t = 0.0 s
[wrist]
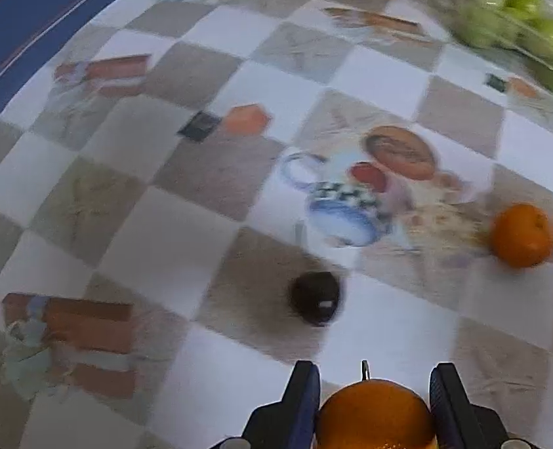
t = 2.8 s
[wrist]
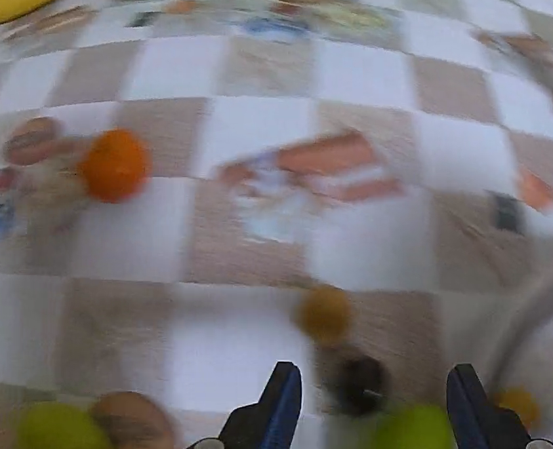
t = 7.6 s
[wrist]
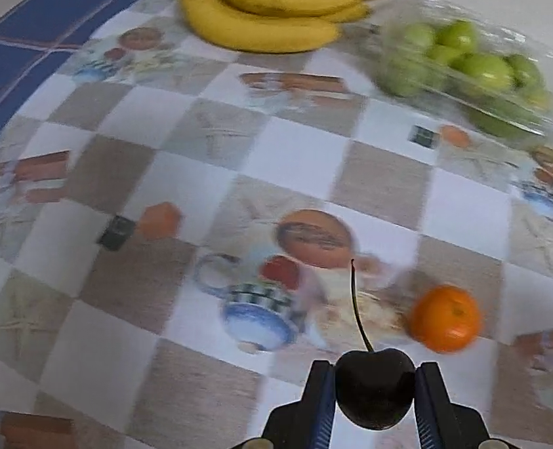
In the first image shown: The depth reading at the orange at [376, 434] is 88 mm.
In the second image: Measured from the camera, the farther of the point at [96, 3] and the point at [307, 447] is the point at [96, 3].
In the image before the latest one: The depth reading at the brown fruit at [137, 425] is 169 mm.
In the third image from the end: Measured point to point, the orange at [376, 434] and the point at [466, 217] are 184 mm apart.
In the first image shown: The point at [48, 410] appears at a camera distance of 177 mm.
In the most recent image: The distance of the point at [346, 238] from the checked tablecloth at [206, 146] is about 126 mm.
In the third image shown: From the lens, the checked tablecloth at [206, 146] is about 299 mm away.
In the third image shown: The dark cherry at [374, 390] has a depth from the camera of 113 mm.
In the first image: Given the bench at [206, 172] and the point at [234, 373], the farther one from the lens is the bench at [206, 172].
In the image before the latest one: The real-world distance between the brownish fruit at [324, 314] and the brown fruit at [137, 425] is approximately 107 mm.
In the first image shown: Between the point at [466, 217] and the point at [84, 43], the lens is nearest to the point at [466, 217].
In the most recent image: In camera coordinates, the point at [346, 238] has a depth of 260 mm.
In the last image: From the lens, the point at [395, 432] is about 195 mm away.
